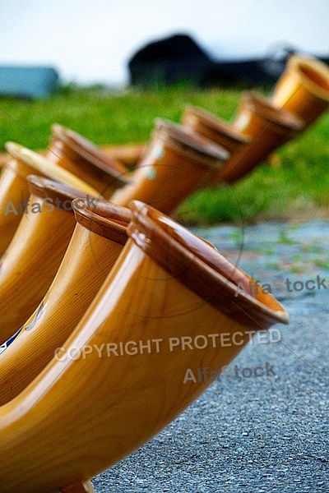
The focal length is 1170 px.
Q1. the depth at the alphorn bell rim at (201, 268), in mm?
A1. 1225

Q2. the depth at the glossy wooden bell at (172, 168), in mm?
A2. 2213

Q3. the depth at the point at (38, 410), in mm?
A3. 1271

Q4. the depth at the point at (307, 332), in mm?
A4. 1955

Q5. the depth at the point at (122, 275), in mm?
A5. 1257

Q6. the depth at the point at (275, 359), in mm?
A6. 1843

